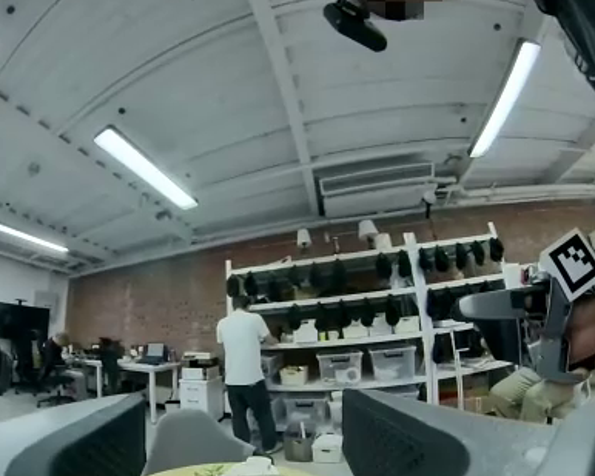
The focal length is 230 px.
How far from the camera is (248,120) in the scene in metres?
2.05

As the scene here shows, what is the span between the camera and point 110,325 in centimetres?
327.1

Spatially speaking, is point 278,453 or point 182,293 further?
point 182,293

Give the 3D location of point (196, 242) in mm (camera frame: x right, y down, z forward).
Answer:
(-1632, 46, 3599)

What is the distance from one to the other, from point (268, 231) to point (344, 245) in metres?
1.09

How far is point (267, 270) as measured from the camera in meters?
2.57

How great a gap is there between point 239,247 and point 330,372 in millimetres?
2216

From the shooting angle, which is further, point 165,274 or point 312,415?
point 165,274

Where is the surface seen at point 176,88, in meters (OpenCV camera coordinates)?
(-0.888, -1.217, 1.577)

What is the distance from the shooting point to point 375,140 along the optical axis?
2.54 m

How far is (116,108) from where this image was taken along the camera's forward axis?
5.036 feet

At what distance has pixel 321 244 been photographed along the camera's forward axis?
329.1cm

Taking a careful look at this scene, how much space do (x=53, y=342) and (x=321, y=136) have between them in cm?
455.4

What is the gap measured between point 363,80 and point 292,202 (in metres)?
1.91

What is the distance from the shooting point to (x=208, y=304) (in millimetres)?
3201

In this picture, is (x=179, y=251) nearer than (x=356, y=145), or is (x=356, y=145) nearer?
(x=356, y=145)

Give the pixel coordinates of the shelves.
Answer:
[342, 342]

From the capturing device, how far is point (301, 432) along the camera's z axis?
6.060 feet
